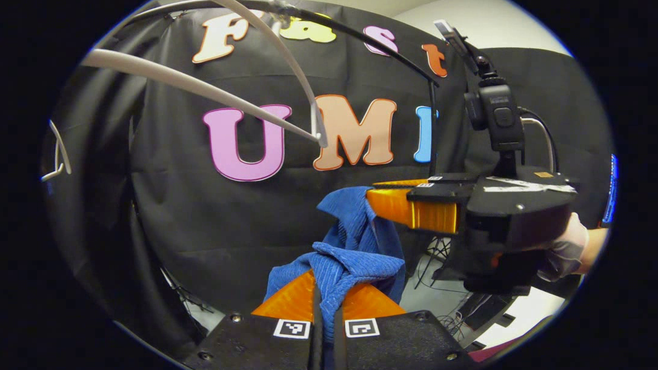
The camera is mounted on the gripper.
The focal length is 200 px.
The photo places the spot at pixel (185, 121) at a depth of 471 mm.
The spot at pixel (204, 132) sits 508 mm from the camera.
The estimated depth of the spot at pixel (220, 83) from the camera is 476 mm.
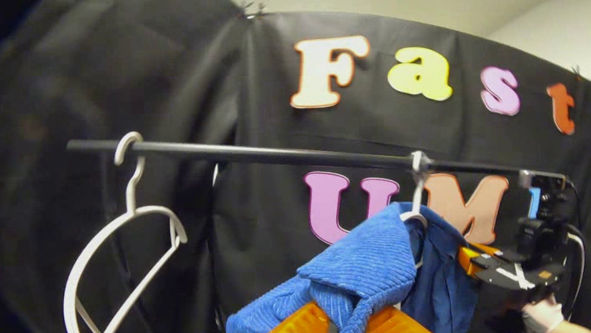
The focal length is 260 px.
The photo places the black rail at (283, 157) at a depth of 263 mm.
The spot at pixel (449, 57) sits 720 mm from the camera.
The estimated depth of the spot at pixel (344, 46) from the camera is 788 mm.
